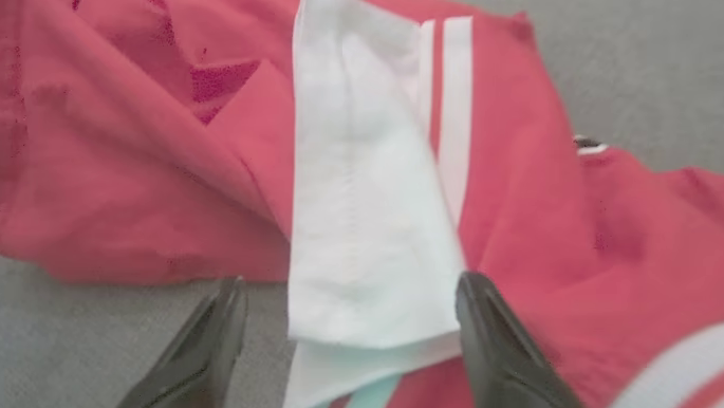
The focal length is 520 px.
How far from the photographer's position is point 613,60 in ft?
0.706

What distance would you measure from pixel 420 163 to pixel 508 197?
0.085 feet

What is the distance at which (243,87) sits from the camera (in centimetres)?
19.9

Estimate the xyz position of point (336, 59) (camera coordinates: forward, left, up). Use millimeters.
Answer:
(174, 8, 47)

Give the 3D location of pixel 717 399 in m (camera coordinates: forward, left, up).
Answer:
(0.087, -0.060, -0.033)

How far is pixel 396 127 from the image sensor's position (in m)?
0.157

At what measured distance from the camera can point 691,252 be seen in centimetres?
11.6

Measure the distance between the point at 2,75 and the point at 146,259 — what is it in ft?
0.303

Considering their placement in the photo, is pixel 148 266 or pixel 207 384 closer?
pixel 207 384

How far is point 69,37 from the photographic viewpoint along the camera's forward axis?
0.194 metres

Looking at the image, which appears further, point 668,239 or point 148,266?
point 148,266

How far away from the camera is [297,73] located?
0.557 ft

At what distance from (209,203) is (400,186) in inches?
2.72

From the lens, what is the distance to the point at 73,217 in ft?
0.602

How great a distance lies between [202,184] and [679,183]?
0.148 m

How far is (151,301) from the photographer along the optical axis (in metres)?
0.188

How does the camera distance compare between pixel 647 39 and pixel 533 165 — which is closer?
pixel 533 165

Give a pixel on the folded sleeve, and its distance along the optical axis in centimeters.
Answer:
(365, 185), 14.8 centimeters
